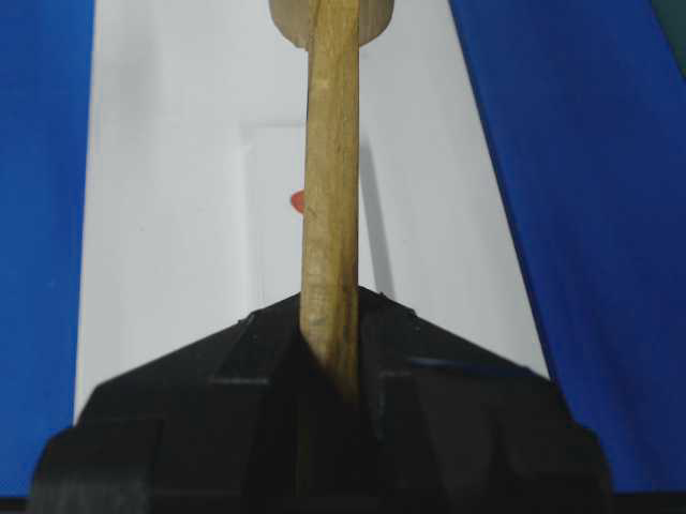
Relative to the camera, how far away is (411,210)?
38.6cm

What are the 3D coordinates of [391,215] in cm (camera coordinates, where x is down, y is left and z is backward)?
(-2.8, -2.9, -38.3)

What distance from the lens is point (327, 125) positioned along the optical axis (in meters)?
0.134

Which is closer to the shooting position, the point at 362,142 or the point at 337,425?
the point at 337,425

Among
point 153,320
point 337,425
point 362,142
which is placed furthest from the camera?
point 362,142

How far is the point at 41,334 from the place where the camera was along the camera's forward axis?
334 mm

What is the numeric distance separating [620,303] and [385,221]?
13.6cm

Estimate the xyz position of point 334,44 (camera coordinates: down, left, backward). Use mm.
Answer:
(-45, 1, -139)

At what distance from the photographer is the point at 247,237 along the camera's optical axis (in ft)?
1.198

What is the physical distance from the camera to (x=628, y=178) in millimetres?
420

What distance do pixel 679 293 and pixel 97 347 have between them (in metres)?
0.309

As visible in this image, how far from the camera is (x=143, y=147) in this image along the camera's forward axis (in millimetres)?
383

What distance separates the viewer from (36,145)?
0.382 meters

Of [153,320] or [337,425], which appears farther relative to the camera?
[153,320]

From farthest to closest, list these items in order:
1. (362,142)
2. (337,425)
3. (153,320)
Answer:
(362,142), (153,320), (337,425)

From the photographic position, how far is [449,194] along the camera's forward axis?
39.4cm

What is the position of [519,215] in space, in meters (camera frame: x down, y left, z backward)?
(-0.030, -0.104, -0.399)

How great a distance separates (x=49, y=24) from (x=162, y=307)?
203 millimetres

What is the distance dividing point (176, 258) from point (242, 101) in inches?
4.27

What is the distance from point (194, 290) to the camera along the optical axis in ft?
1.141

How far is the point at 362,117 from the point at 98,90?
0.500ft

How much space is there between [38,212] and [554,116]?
1.009 feet
